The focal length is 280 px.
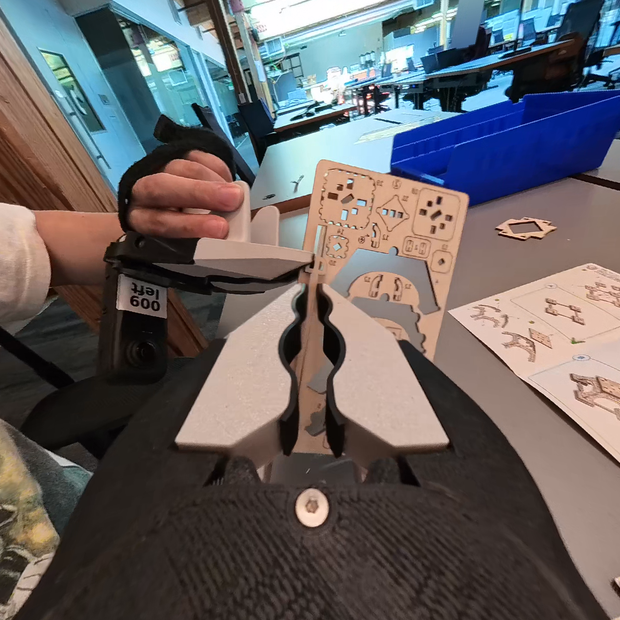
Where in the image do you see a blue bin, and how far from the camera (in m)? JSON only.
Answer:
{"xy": [522, 148], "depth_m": 0.413}

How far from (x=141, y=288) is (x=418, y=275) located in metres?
0.21

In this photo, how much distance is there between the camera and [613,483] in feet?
0.52

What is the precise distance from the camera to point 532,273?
30.7 centimetres

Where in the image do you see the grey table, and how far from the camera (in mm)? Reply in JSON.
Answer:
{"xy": [520, 279], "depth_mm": 302}

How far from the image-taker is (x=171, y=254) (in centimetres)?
15.8

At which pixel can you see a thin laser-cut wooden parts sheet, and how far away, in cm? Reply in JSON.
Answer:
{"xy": [387, 228], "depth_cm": 15.3}

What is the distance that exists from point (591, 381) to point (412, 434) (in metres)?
0.22

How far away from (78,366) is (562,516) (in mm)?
2223

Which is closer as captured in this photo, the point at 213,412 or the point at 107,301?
the point at 213,412

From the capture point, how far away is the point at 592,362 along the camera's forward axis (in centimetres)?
20.8

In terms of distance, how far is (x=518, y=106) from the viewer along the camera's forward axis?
56.6 centimetres

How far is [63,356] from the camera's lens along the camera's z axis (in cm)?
186.9

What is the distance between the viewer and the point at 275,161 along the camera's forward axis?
1146 millimetres

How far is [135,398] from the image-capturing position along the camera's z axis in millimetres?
349

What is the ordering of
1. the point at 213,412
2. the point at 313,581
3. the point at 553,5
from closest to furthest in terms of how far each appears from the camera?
the point at 313,581, the point at 213,412, the point at 553,5

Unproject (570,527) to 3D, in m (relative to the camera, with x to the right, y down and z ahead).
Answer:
(0.137, 0.114, 0.148)

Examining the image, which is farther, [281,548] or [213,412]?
[213,412]

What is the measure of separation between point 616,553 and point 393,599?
185mm

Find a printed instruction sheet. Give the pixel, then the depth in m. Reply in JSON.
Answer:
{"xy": [577, 338], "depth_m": 0.231}

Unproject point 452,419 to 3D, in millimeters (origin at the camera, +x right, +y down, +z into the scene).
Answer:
(35, 27, 69)
